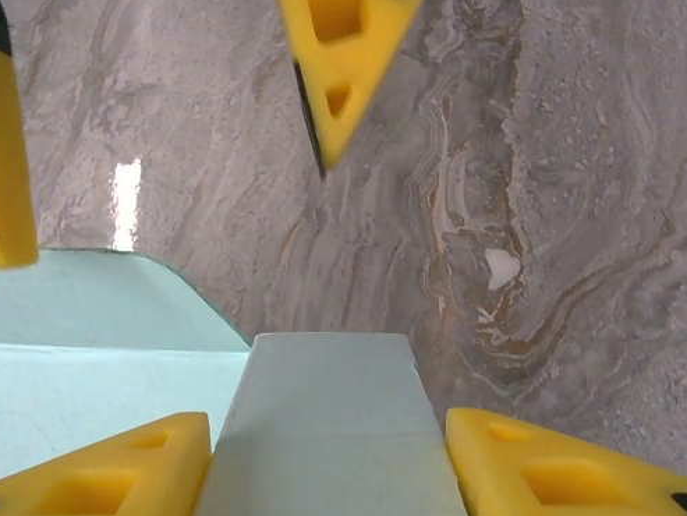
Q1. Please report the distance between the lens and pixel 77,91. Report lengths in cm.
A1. 30.8 centimetres.

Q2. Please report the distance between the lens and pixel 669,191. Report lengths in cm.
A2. 29.5 centimetres.

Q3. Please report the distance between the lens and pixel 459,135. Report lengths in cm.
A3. 30.2 centimetres.

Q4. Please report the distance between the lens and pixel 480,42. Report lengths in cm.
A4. 31.2 centimetres.

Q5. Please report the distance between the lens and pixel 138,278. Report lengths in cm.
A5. 13.6 centimetres.

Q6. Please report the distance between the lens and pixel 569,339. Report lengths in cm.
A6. 28.1 centimetres.

